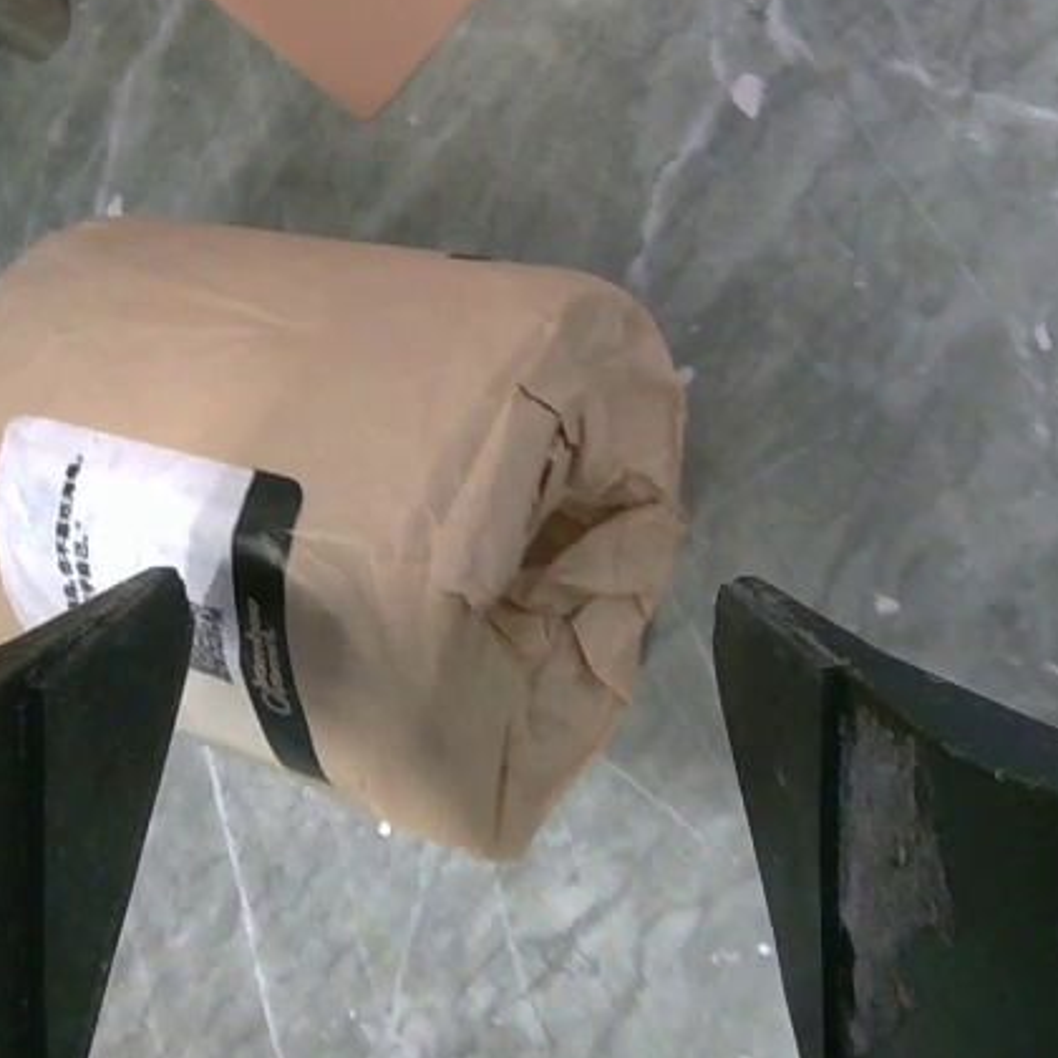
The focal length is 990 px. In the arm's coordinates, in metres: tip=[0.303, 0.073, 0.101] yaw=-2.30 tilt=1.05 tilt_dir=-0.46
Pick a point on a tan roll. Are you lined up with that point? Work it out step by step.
Tan roll: at (396, 459)
Spot straight below the gripper: (469, 588)
Offset right in the picture ~ -0.009 m
Offset up in the picture ~ 0.019 m
Picture right, in the arm's axes = (cos(yaw), sin(yaw)) = (cos(-2.30), sin(-2.30)) = (-0.666, -0.746)
Picture up, in the arm's axes = (-sin(yaw), cos(yaw)) = (0.746, -0.666)
Move = offset right * picture right + offset up * picture up = -0.009 * (-0.666, -0.746) + 0.019 * (0.746, -0.666) = (0.020, -0.006) m
New position = tip + move = (0.303, 0.073) + (0.020, -0.006) = (0.323, 0.067) m
Length of the move = sqrt(0.020**2 + (-0.006)**2) = 0.021 m
Lined up (within 0.02 m)? 0.021 >= 0.02, so no
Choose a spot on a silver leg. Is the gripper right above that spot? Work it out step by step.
Silver leg: at (26, 31)
Spot straight below the gripper: (469, 588)
Offset right in the picture ~ -0.199 m
Offset up in the picture ~ 0.180 m
Picture right, in the arm's axes = (cos(yaw), sin(yaw)) = (cos(-2.30), sin(-2.30)) = (-0.666, -0.746)
Picture up, in the arm's axes = (-sin(yaw), cos(yaw)) = (0.746, -0.666)
Move = offset right * picture right + offset up * picture up = -0.199 * (-0.666, -0.746) + 0.180 * (0.746, -0.666) = (0.267, 0.029) m
New position = tip + move = (0.303, 0.073) + (0.267, 0.029) = (0.570, 0.102) m
Length of the move = sqrt(0.267**2 + 0.029**2) = 0.269 m
Lined up (within 0.02 m)? 0.269 >= 0.02, so no
